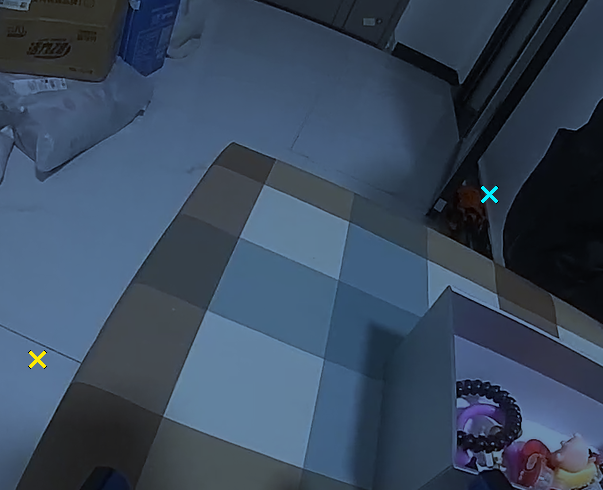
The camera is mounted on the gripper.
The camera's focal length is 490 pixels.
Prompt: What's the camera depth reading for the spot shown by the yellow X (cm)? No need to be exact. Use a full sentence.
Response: By my estimate, the spot shown by the yellow X is 61 centimetres from the camera.

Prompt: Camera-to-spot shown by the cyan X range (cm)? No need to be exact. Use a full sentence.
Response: Measured from the camera, the spot shown by the cyan X is 130 centimetres away.

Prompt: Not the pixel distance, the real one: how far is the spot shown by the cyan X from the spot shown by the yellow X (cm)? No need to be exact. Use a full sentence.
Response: As the crow flies, the spot shown by the cyan X to the spot shown by the yellow X is 117 centimetres.

